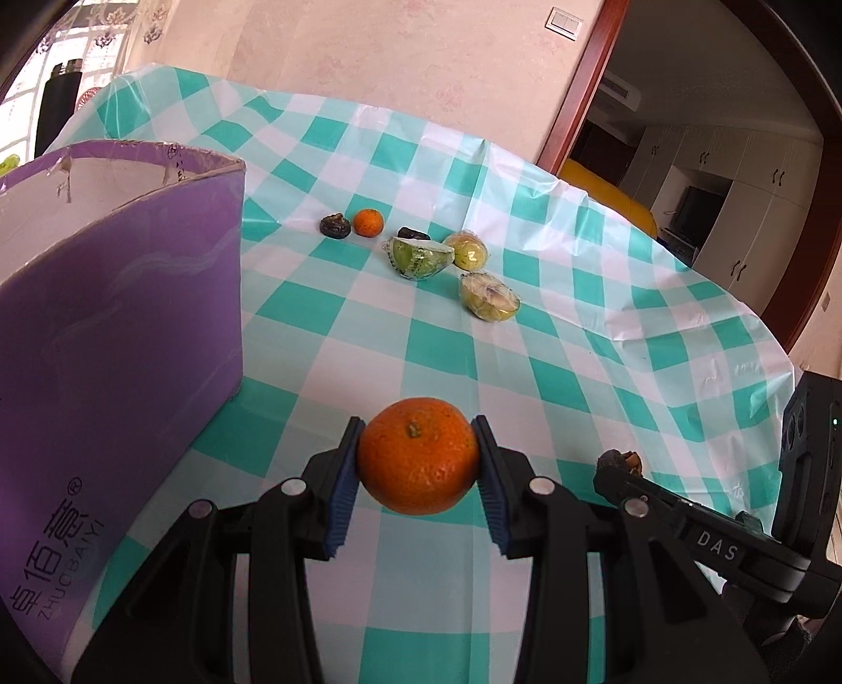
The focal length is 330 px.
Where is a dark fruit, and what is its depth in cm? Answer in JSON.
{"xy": [334, 227], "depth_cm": 34.9}
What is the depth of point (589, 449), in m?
0.221
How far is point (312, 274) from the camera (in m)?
0.282
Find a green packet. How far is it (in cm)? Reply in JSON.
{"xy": [416, 260], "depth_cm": 30.5}
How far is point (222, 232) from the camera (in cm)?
10.0
